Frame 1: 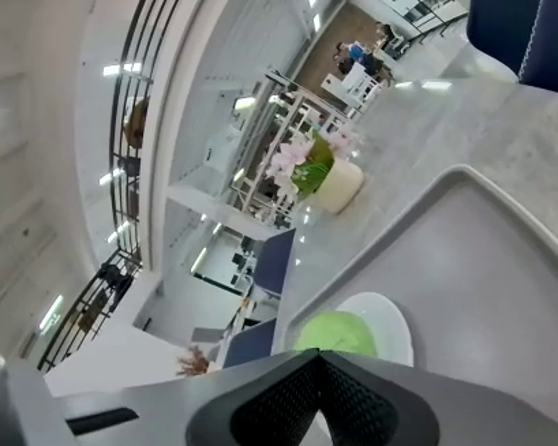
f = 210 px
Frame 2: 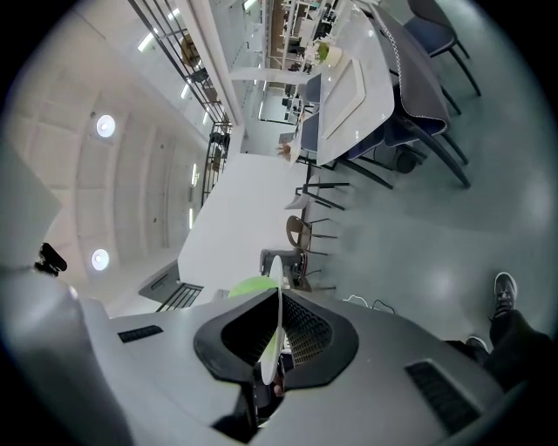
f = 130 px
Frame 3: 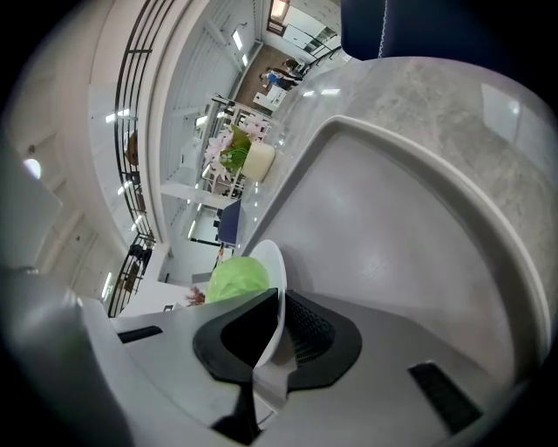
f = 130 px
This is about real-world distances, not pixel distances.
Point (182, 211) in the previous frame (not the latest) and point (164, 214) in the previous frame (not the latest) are 116 centimetres apart.
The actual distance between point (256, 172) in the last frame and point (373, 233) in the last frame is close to 39 centimetres.
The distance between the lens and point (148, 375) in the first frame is 197 centimetres.
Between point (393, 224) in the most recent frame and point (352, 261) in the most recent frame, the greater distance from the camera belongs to point (352, 261) in the most recent frame.
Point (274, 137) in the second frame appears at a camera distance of 532 centimetres.
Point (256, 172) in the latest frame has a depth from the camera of 40 centimetres.
